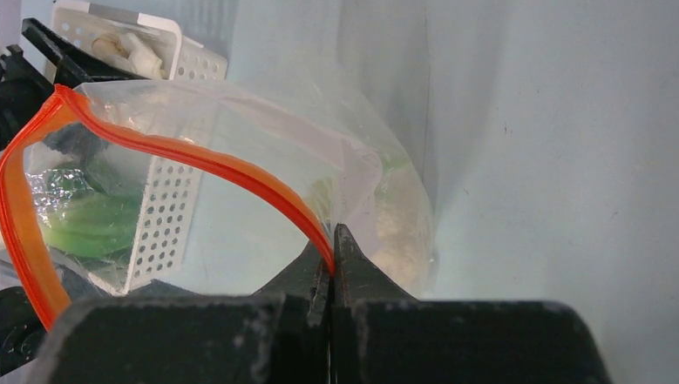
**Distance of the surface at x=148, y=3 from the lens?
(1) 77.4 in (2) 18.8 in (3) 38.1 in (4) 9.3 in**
(2)

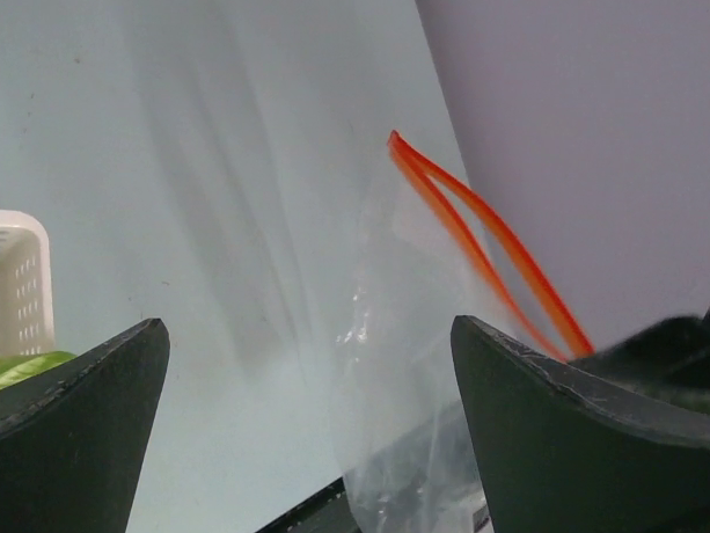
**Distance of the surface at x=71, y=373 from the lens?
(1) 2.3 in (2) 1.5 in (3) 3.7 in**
(3)

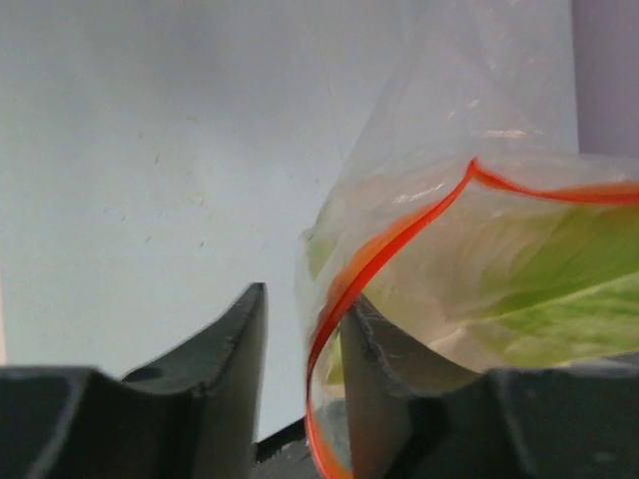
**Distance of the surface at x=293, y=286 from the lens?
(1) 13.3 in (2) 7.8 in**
(1)

